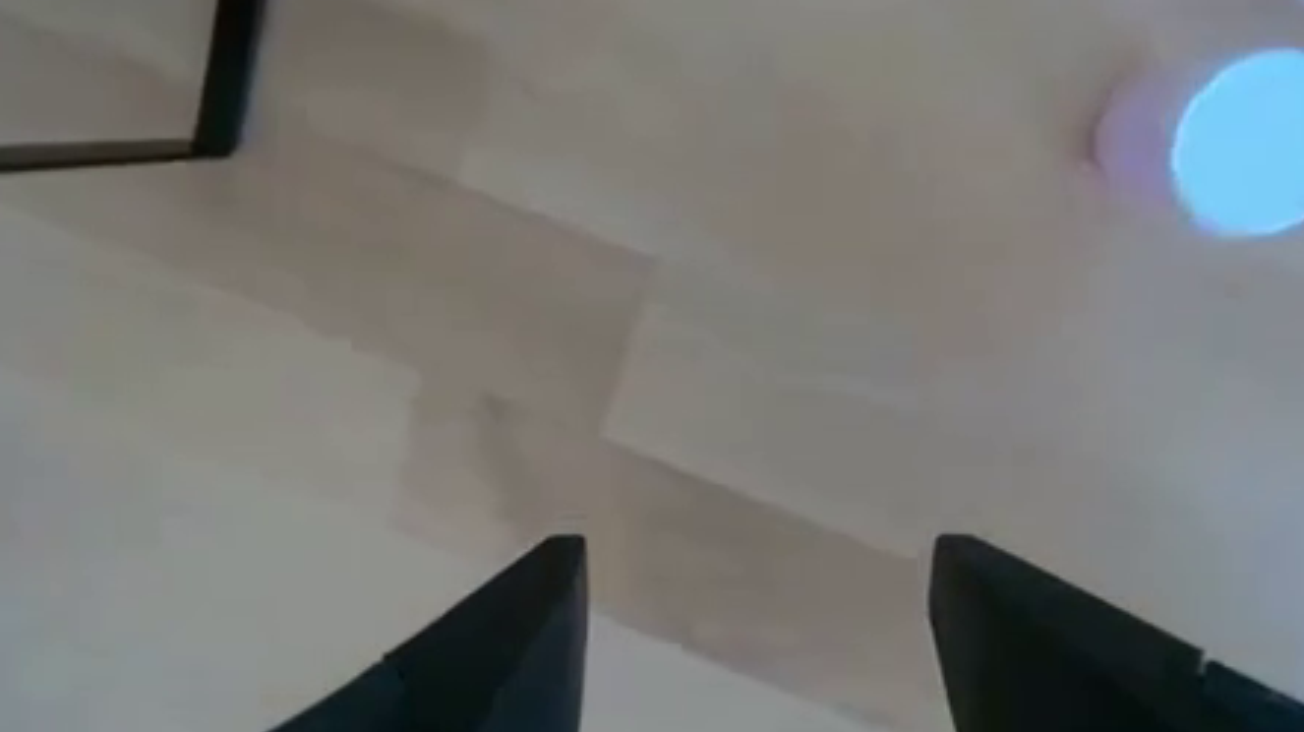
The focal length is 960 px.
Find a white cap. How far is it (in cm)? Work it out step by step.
Position in the image: (1228, 137)
Edge pixels: (1215, 62), (1252, 233)
Apparent size = sqrt((1252 - 1215)^2 + (233 - 62)^2) = 175 px
Actual size ≈ 2.7 cm
Depth = focal length * actual size / apparent size = 960 * 2.7 / 175 = 14.8 cm
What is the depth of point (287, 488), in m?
0.27
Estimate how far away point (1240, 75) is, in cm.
14.4
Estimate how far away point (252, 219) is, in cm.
24.7
